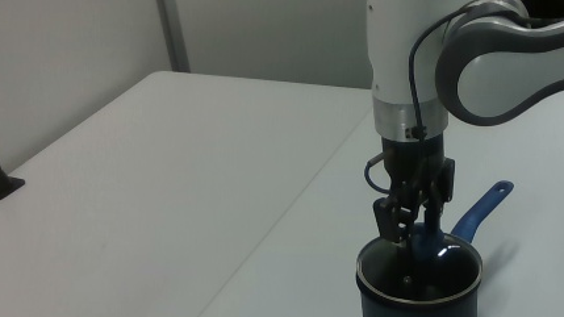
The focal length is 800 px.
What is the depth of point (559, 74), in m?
0.772
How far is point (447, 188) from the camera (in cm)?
103.6
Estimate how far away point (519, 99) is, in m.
0.782
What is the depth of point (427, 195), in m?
1.006
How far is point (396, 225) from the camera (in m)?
0.972
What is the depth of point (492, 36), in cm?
75.9
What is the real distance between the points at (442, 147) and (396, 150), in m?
0.055
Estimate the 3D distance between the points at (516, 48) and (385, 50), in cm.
15.5
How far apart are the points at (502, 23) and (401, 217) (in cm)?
28.9
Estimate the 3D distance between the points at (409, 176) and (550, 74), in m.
0.230
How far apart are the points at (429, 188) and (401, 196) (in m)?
0.051
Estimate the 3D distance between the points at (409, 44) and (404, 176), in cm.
16.6
